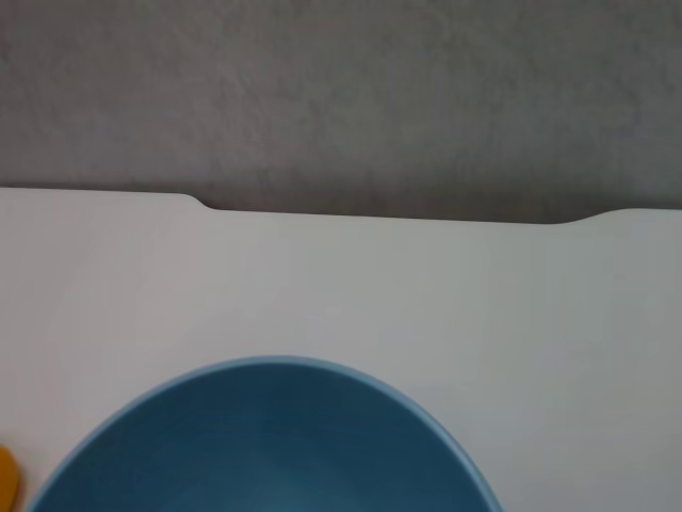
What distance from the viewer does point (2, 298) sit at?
58.4cm

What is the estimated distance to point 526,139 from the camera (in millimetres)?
496

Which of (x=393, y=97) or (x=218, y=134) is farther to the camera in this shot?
(x=218, y=134)

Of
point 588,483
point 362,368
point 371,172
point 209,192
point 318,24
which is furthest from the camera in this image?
point 209,192

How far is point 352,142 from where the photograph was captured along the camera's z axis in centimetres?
55.3

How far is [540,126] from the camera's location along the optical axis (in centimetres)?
48.5

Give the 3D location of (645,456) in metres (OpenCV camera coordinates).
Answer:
(0.154, 0.103, 0.338)

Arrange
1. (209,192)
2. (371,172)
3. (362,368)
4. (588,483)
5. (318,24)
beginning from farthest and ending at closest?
(209,192) → (371,172) → (318,24) → (362,368) → (588,483)

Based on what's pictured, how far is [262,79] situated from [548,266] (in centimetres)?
27.6

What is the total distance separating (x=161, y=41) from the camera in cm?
55.1

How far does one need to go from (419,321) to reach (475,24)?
0.685 feet

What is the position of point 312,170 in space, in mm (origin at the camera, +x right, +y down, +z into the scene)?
(-32, -80, 589)

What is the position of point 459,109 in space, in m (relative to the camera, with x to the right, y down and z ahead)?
(0.086, -0.114, 0.497)

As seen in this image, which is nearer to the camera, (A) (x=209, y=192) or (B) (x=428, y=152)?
(B) (x=428, y=152)

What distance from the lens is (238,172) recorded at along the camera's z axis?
624 mm

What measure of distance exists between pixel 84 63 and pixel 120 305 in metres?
0.234

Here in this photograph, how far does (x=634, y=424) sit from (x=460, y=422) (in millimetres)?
93

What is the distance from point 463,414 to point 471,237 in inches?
6.74

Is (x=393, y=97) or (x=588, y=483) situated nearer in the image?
(x=588, y=483)

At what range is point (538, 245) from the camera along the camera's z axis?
19.08 inches

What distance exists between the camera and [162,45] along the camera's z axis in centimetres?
55.3

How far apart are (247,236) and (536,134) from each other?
0.259m

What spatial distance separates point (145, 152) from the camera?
65.2 cm
